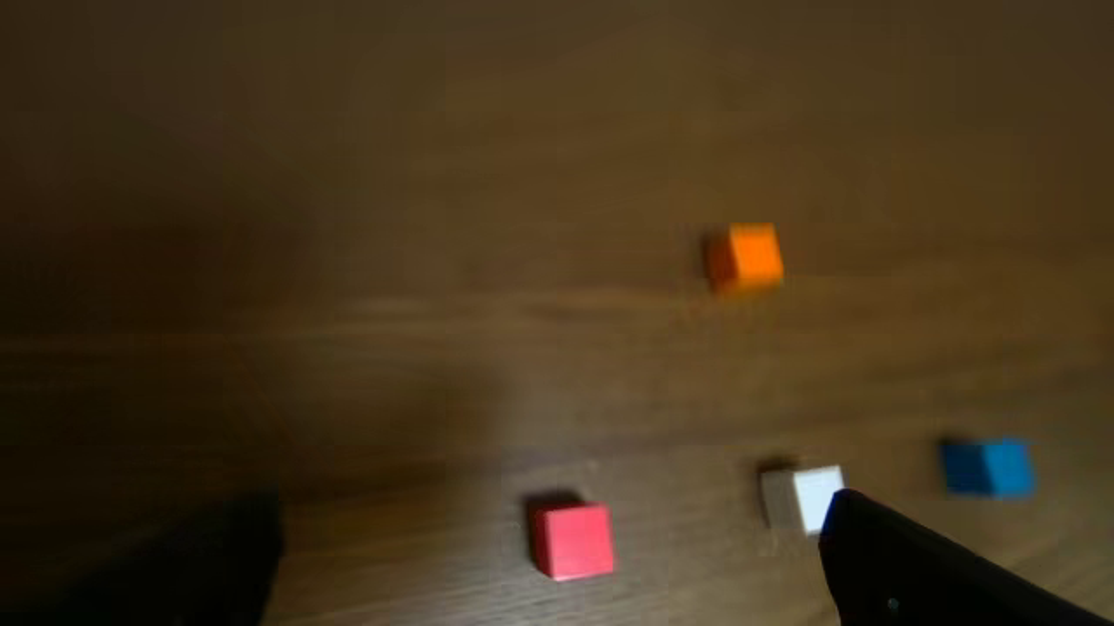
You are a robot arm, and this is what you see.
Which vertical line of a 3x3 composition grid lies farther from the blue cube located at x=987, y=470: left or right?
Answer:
Left.
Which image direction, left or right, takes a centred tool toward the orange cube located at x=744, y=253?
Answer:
Right.
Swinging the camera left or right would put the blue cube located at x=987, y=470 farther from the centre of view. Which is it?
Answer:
Left.
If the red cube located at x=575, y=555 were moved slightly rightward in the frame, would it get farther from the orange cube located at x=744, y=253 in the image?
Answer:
No.
